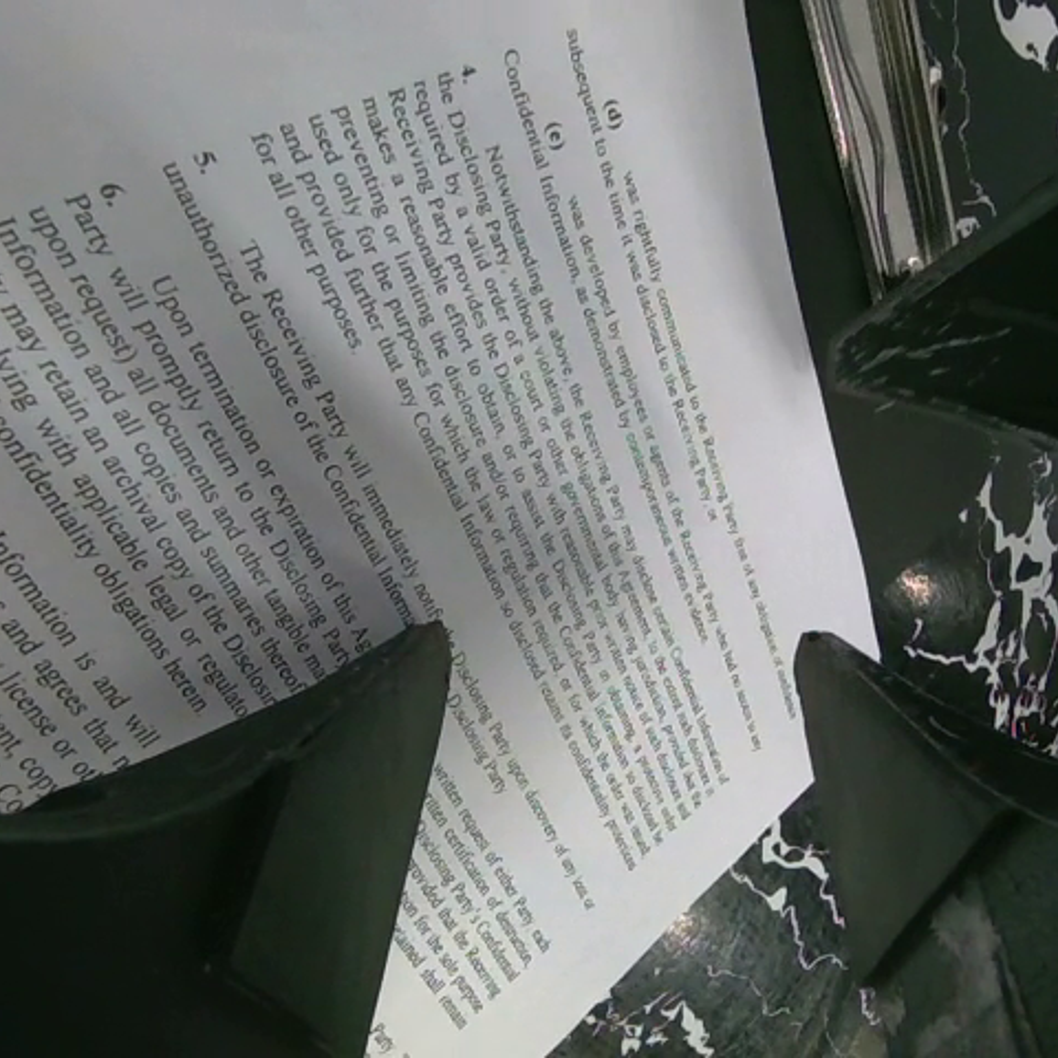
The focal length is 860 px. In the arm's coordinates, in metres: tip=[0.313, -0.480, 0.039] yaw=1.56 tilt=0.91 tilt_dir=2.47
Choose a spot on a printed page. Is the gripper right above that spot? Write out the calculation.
Printed page: at (347, 320)
Going straight down, the gripper lands at: (542, 617)
Gap right in the picture ≈ -0.037 m
Gap up in the picture ≈ 0.055 m
Picture right, in the arm's axes = (cos(yaw), sin(yaw)) = (cos(1.56), sin(1.56)) = (0.011, 1.000)
Picture up, in the arm's axes = (-sin(yaw), cos(yaw)) = (-1.000, 0.011)
Move = gap right × picture right + gap up × picture up = -0.037 × (0.011, 1.000) + 0.055 × (-1.000, 0.011) = (-0.055, -0.036) m
New position = tip + move = (0.313, -0.480) + (-0.055, -0.036) = (0.258, -0.516) m
Length of the move = √((-0.055)² + (-0.036)²) = 0.066 m
Lined up (within 0.02 m)? 0.066 ≥ 0.02, so no
